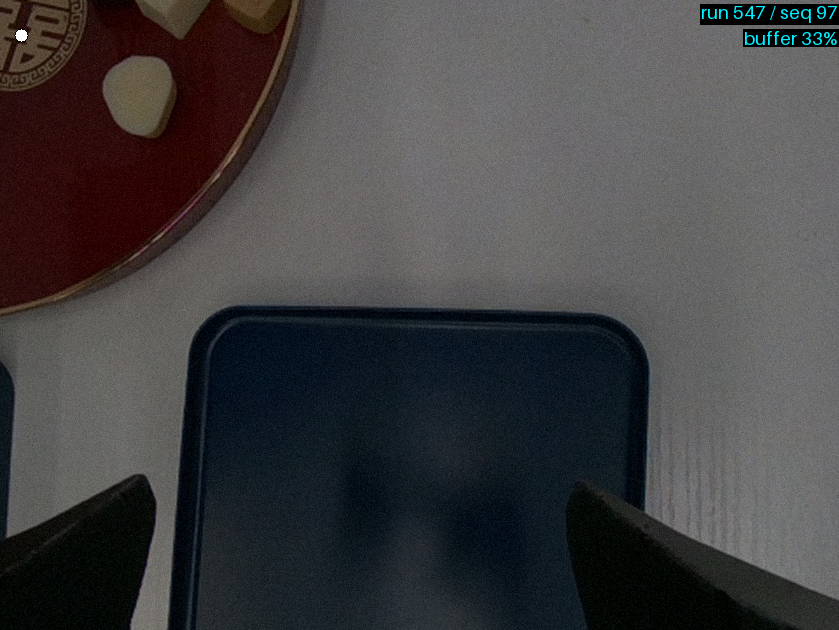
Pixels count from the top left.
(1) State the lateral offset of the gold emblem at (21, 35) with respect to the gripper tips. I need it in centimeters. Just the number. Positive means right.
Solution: -17
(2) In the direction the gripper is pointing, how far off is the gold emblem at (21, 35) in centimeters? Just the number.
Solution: 27
